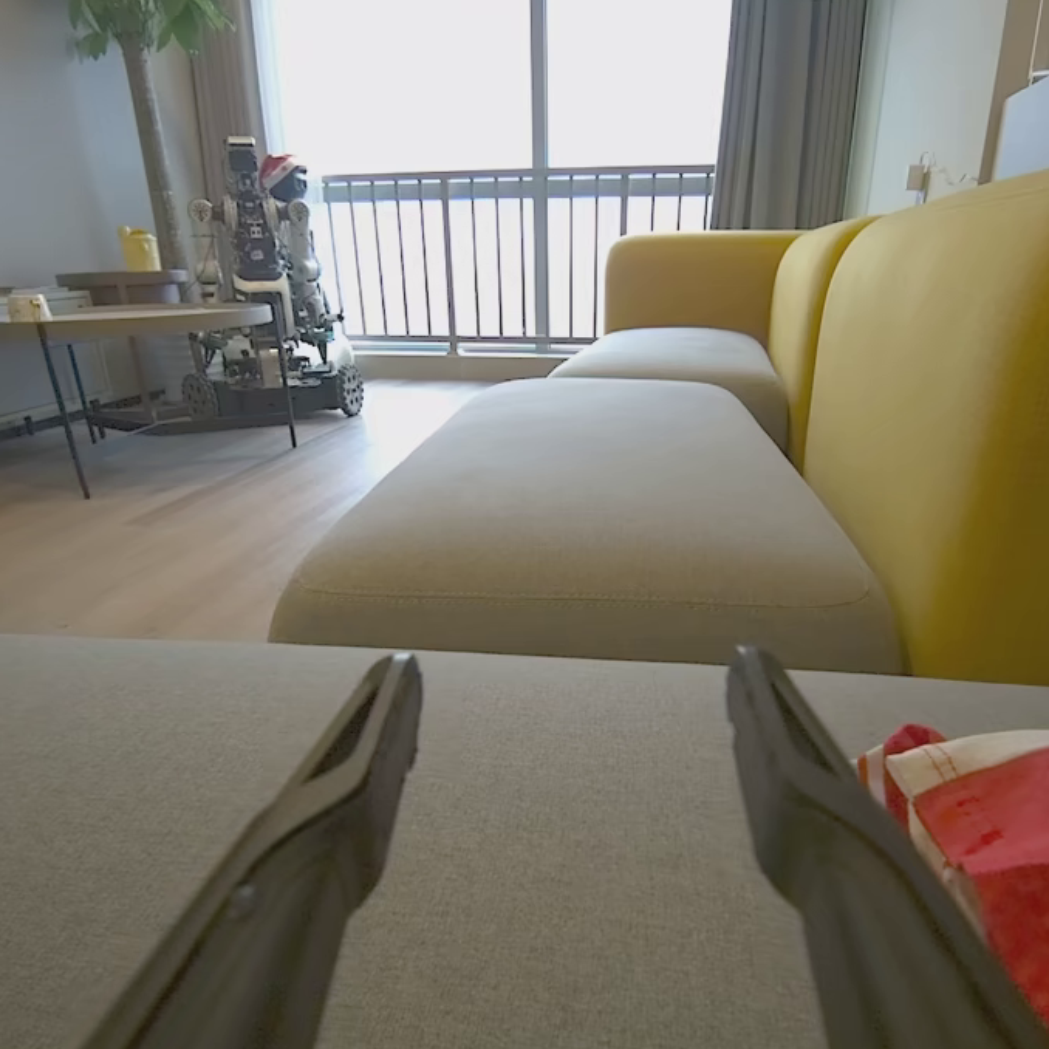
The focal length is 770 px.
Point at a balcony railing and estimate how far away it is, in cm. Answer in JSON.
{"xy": [460, 251], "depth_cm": 375.4}
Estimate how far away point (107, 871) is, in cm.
29.0
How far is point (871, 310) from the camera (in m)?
1.027
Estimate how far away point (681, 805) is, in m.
0.321
